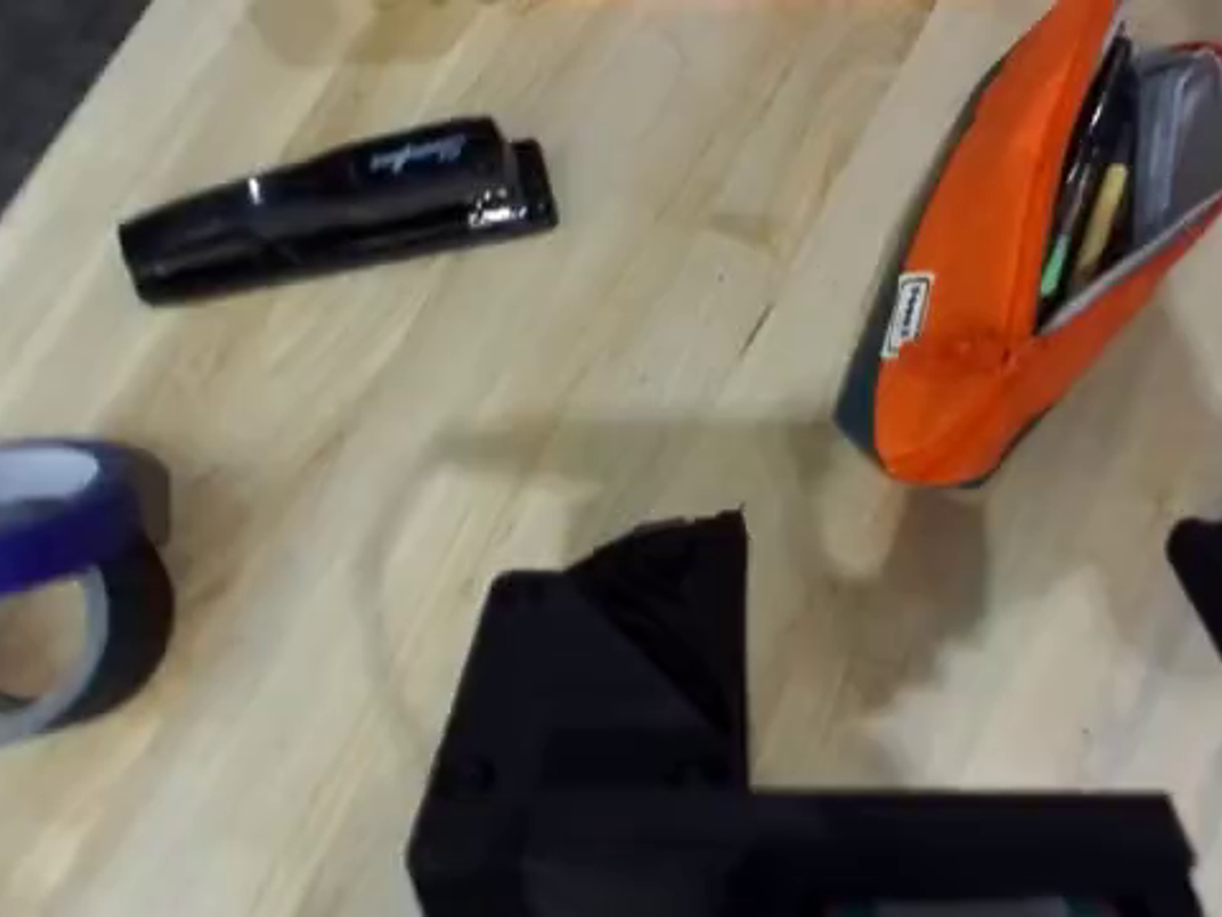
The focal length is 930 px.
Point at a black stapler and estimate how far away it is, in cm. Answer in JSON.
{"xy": [337, 207], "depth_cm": 37.4}
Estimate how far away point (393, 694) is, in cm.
40.3
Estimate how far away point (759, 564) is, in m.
0.423
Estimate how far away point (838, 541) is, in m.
0.428
